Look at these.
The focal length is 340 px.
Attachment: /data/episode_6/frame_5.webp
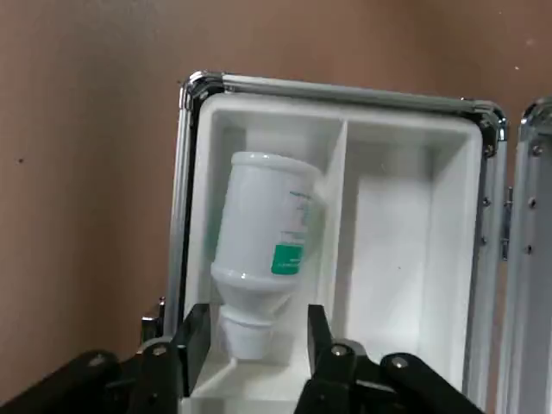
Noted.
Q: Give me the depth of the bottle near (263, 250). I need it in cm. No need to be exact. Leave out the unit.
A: 15
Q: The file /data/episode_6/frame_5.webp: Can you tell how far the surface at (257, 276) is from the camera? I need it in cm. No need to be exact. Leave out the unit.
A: 15
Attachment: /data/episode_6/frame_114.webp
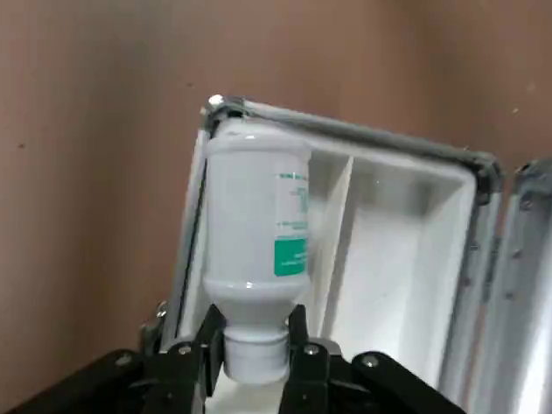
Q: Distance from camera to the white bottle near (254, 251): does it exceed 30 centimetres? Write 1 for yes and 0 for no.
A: 0
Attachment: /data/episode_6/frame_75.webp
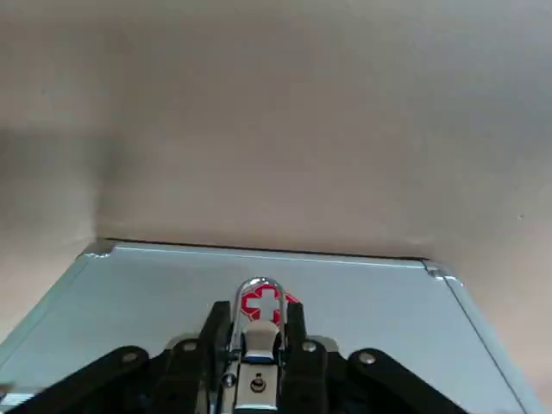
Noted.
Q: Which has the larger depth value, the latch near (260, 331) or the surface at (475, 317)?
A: surface at (475, 317)
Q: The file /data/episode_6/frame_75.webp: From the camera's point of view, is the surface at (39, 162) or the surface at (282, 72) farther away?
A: surface at (39, 162)
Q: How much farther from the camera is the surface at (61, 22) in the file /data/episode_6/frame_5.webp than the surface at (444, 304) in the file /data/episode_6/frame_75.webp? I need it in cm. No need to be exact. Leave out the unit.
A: 8
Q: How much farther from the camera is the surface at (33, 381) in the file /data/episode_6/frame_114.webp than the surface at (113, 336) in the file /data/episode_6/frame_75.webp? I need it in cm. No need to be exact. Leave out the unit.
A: 11
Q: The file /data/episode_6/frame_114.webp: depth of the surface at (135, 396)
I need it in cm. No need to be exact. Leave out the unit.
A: 8
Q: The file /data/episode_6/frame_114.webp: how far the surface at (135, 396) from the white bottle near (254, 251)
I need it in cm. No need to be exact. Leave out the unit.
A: 6
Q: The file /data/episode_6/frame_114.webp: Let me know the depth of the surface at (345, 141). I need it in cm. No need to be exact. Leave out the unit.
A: 17
